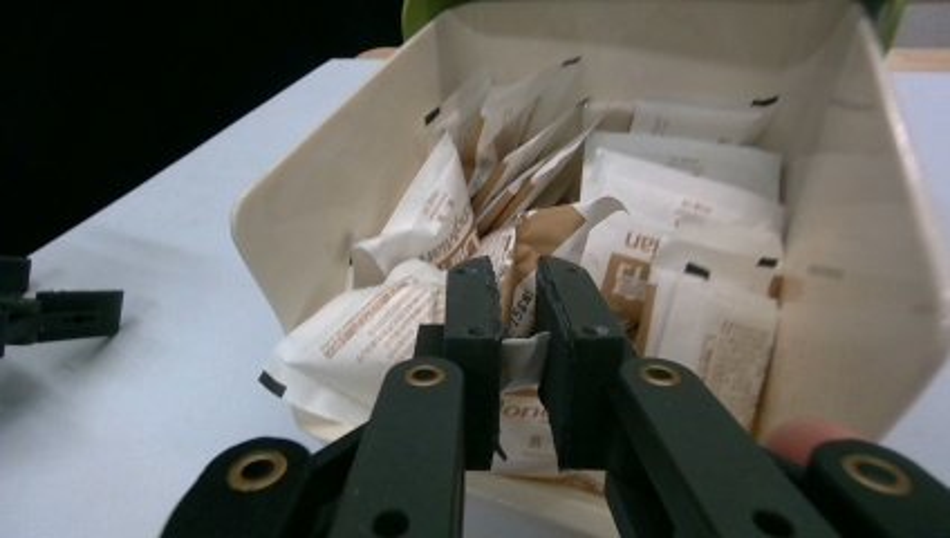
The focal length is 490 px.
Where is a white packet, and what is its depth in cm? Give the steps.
Position in the image: (706, 119)
Edge pixels: (703, 100), (703, 136)
Apparent size = 136 - 100 = 36 px
Actual size: about 1.2 cm
Depth = focal length * actual size / apparent size = 490 * 1.2 / 36 = 16.3 cm
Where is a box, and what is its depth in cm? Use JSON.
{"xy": [740, 48], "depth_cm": 15.7}
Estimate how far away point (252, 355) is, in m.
0.232
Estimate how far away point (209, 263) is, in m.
0.293
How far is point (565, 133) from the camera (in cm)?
17.8
